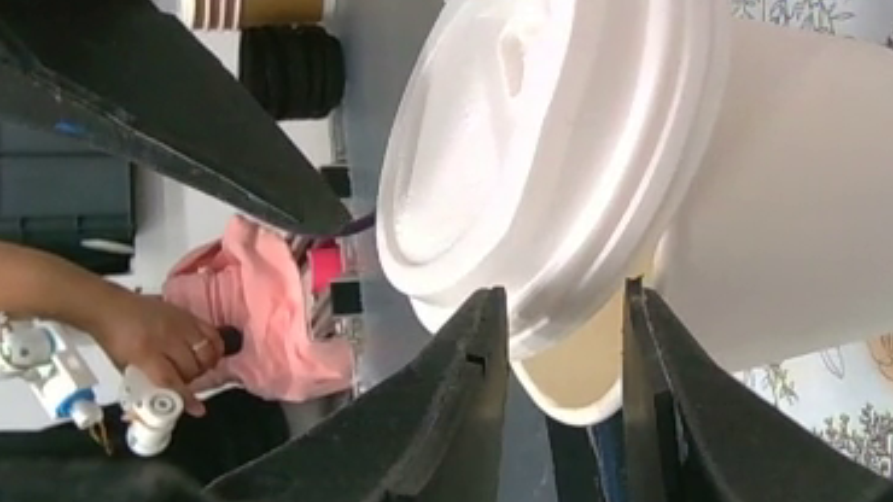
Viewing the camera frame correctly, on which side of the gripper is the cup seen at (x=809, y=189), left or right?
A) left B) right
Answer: B) right
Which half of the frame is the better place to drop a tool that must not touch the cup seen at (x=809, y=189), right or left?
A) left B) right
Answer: A) left
